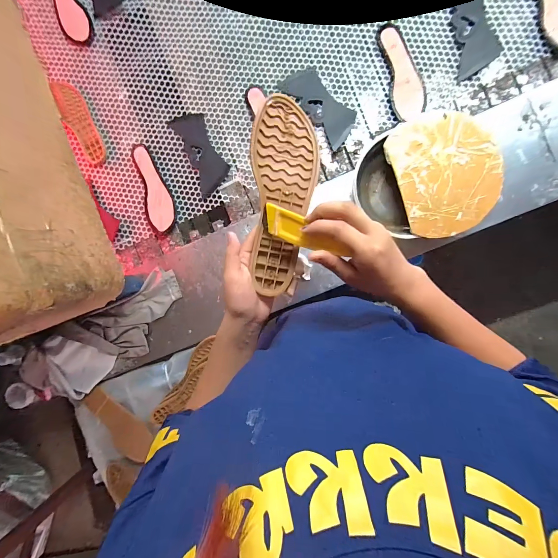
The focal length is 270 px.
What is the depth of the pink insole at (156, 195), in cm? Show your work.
Edge pixels: (142, 144), (165, 234)
Physical size ≈ 23.9 cm
Apparent size = √((165 − 142)² + (234 − 144)²) = 93 px
Depth = focal length × physical size / apparent size = 270 × 23.9 / 93 = 69.4 cm
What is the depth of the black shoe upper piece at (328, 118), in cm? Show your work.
Edge pixels: (288, 76), (345, 141)
Physical size ≈ 20.8 cm
Apparent size = √((345 − 288)² + (141 − 76)²) = 86 px
Depth = focal length × physical size / apparent size = 270 × 20.8 / 86 = 65.3 cm
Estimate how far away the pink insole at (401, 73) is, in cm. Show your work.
Edge pixels: (391, 24), (411, 118)
Physical size ≈ 22.2 cm
Apparent size = √((411 − 391)² + (118 − 24)²) = 96 px
Depth = focal length × physical size / apparent size = 270 × 22.2 / 96 = 62.4 cm
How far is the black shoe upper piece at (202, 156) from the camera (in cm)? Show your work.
Edge pixels: (184, 114), (218, 187)
Physical size ≈ 20.5 cm
Apparent size = √((218 − 184)² + (187 − 114)²) = 81 px
Depth = focal length × physical size / apparent size = 270 × 20.5 / 81 = 68.3 cm
